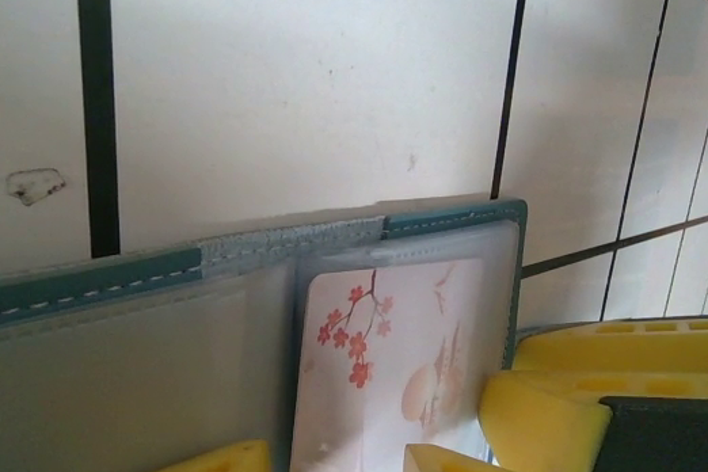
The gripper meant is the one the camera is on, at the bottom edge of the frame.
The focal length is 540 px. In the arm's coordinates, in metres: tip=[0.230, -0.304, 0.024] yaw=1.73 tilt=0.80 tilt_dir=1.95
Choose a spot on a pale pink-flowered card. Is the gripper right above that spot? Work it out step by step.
Pale pink-flowered card: pixel (387, 379)
Spot straight below the gripper: (310, 451)
Offset right in the image ≈ 0.021 m
Offset up in the image ≈ 0.008 m
Image right, in the arm's axes = (cos(yaw), sin(yaw)) = (cos(1.73), sin(1.73)) = (-0.159, 0.987)
Image up, in the arm's axes = (-sin(yaw), cos(yaw)) = (-0.987, -0.159)
Move = offset right × image right + offset up × image up = 0.021 × (-0.159, 0.987) + 0.008 × (-0.987, -0.159) = (-0.011, 0.019) m
Target = tip + move = (0.230, -0.304) + (-0.011, 0.019) = (0.219, -0.285) m
Distance to move = √((-0.011)² + 0.019²) = 0.022 m
Lined up (within 0.02 m)? 0.022 ≥ 0.02, so no
